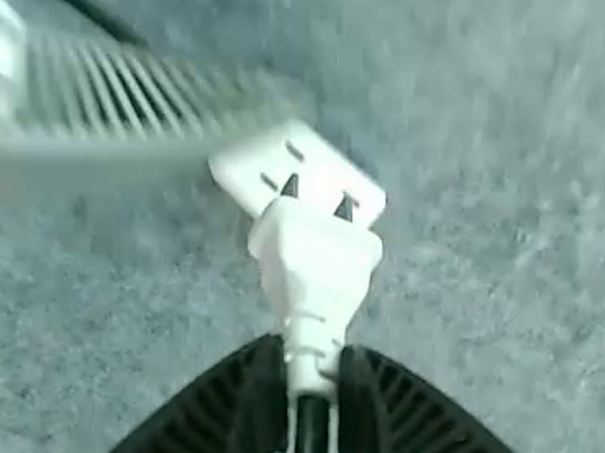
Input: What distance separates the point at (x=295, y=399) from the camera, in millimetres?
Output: 124
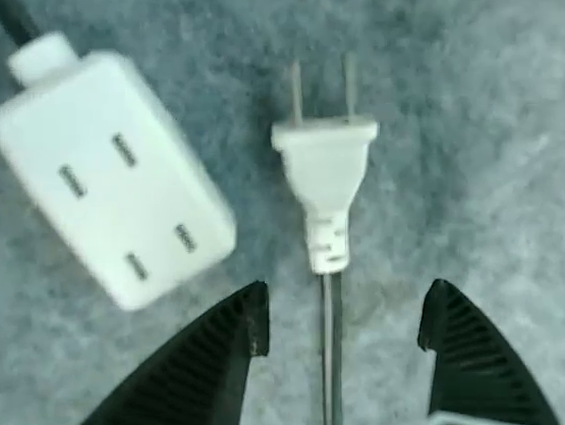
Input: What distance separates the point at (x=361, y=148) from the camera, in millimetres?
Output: 102
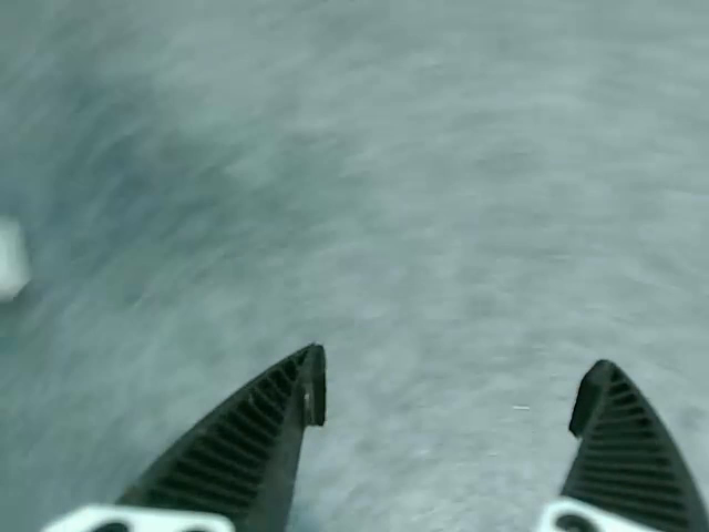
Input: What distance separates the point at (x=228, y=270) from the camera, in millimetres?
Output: 224
